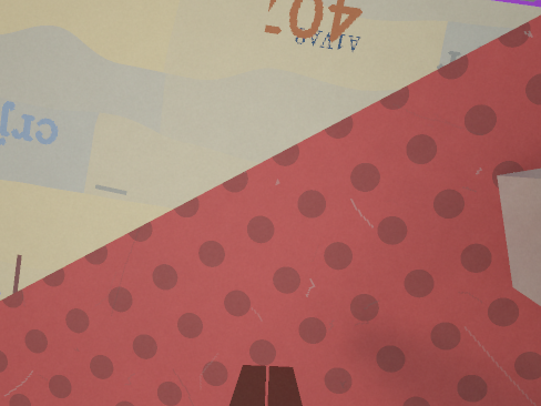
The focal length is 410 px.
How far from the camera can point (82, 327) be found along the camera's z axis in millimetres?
156

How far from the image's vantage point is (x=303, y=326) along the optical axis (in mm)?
144

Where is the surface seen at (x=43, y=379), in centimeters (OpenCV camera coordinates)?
(-8.8, 6.9, 16.0)

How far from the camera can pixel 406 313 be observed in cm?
13.8

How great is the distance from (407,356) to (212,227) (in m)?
0.080

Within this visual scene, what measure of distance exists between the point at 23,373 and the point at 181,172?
102 mm

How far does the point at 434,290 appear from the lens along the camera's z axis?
0.446 feet

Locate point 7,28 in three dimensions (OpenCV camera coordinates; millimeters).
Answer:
(-95, -63, 149)

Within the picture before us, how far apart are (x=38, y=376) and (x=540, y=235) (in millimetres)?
180

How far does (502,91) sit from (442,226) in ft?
0.150

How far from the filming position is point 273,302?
14.4 centimetres

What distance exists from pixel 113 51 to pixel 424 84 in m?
0.106

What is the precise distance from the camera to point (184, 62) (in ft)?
0.462

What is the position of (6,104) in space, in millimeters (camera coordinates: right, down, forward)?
(-97, -36, 152)

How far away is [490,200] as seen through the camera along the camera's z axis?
13.1 centimetres

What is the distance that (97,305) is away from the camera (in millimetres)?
154

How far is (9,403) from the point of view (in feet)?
0.537

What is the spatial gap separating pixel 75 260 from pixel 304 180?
0.296 ft
